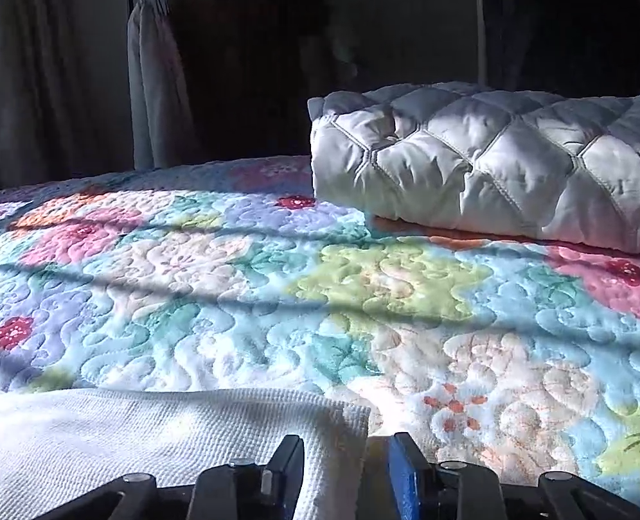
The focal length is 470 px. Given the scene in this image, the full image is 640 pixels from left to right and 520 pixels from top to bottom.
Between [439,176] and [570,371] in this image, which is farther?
[439,176]

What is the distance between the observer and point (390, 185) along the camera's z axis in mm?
424

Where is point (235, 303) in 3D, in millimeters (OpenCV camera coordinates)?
(-64, 32, 357)

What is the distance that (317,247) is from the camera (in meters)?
0.434

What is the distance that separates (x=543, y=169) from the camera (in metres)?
0.385

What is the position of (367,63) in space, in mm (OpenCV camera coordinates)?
(93, -410, 933)

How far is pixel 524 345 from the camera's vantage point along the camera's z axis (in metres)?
0.265

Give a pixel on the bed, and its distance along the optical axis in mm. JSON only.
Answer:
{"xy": [511, 303], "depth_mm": 308}

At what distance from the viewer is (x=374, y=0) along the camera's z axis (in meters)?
0.891

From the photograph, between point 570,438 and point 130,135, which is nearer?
point 570,438

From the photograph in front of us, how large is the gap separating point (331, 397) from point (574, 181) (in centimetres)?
28.9

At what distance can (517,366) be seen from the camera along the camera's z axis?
247 mm

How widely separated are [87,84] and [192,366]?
1.335 metres

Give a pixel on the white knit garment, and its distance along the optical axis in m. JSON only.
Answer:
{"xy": [144, 445], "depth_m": 0.197}

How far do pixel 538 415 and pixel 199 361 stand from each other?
0.671 feet

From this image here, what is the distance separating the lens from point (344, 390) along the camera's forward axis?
0.833 ft

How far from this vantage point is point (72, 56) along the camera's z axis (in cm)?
125.9

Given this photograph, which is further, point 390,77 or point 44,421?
point 390,77

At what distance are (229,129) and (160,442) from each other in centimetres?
89.0

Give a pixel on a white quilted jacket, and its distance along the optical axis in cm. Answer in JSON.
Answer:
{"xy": [543, 175], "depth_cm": 38.4}
